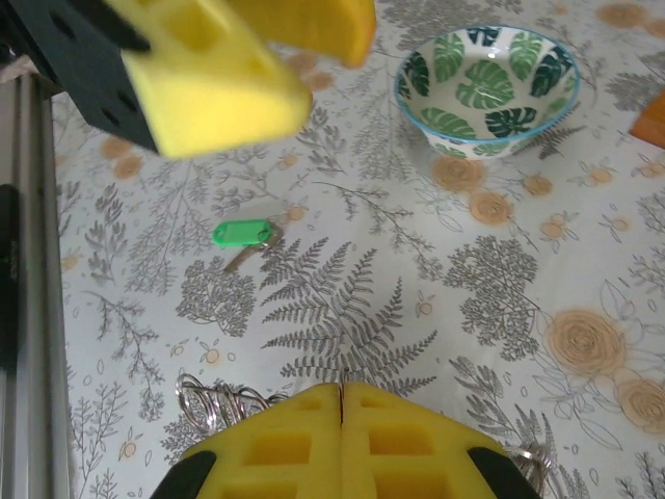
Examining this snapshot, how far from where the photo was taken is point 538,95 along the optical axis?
0.981 feet

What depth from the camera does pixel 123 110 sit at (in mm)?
95

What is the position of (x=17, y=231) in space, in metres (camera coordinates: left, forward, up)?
(0.287, 0.361, 0.016)

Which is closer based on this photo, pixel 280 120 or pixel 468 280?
pixel 280 120

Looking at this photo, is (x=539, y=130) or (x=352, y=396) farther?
(x=539, y=130)

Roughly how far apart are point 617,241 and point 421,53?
19.3 centimetres

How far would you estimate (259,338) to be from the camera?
0.885 ft

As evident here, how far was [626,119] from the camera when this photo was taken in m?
0.309

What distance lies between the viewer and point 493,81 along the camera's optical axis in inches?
12.83

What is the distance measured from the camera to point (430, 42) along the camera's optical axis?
31.1cm

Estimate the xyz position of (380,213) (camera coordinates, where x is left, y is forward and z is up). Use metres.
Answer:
(-0.034, 0.304, 0.027)

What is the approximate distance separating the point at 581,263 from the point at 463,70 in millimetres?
178

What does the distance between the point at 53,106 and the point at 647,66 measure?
60.4 centimetres

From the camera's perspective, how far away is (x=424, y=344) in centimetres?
24.8

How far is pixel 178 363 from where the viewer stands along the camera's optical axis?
0.271m

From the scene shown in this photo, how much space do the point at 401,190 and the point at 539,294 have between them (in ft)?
0.401

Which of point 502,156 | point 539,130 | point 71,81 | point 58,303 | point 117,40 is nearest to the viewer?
point 117,40

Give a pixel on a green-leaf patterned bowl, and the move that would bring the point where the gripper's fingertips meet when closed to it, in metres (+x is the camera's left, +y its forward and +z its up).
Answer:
(486,82), offset (-0.122, 0.235, 0.171)
